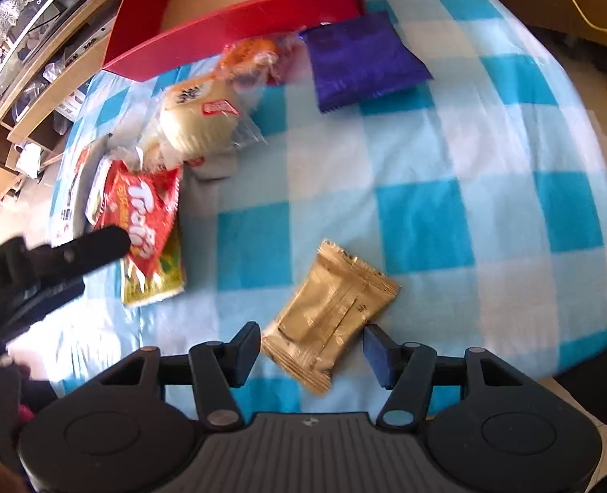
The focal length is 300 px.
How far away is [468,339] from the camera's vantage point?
142 millimetres

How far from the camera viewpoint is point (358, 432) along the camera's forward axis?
0.166 feet

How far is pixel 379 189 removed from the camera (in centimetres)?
17.8

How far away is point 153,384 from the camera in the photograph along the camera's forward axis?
0.210 ft

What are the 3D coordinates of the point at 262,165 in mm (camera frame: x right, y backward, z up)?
(-29, -205, 57)

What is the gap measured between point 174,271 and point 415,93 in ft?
0.701

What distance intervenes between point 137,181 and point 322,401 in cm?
19.1

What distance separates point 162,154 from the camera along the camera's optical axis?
19.5 centimetres

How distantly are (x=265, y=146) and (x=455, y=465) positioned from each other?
21.2 centimetres

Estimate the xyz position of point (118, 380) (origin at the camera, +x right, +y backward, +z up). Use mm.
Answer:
(-53, -67, -38)

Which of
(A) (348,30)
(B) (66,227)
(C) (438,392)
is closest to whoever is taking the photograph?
(C) (438,392)

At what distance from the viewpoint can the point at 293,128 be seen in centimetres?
20.5

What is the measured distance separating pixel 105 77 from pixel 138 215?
1.223 ft

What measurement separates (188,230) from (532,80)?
29.7 centimetres

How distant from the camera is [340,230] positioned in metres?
0.179

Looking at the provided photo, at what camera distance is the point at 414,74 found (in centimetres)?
16.0

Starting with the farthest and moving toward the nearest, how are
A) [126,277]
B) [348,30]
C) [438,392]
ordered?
[126,277] → [348,30] → [438,392]

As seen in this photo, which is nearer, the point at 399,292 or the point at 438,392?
the point at 438,392

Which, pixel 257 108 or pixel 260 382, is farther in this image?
pixel 257 108

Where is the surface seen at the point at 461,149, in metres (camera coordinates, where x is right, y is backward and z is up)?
(0.102, -0.167, 0.064)

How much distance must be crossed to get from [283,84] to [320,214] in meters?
0.122

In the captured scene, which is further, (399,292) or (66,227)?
(66,227)

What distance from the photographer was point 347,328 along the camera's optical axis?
155mm
